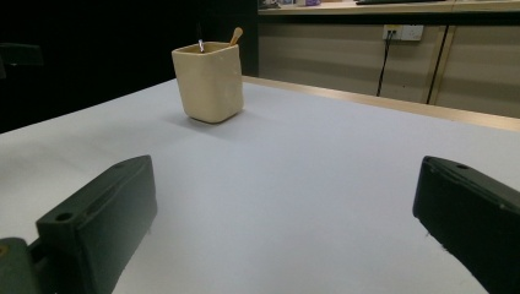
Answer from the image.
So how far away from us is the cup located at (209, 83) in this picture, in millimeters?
386

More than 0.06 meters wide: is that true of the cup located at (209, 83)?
Yes.

